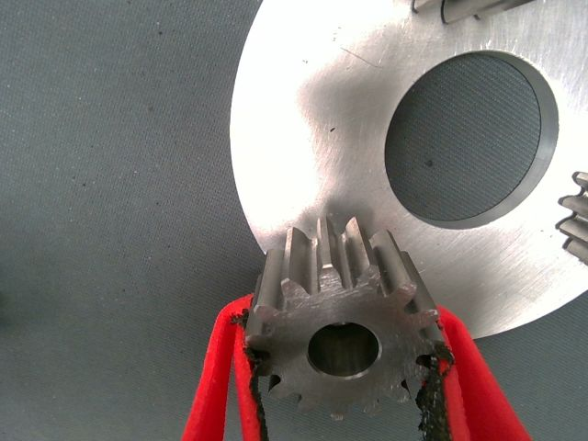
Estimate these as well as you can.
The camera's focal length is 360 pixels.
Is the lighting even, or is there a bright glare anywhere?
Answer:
There is a bright glare on the metal
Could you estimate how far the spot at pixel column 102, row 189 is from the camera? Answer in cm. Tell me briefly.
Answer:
Roughly 11.1 centimetres from the viewpoint.
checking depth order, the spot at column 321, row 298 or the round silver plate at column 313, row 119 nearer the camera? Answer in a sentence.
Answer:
The spot at column 321, row 298 is the nearer one.
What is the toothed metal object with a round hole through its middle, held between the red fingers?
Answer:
A metal gear
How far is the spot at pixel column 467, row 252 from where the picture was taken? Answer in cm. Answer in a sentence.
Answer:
It's roughly 11.8 centimetres from the lens.
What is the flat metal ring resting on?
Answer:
The metal ring is resting on a dark grey surface.
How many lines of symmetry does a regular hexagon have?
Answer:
Six
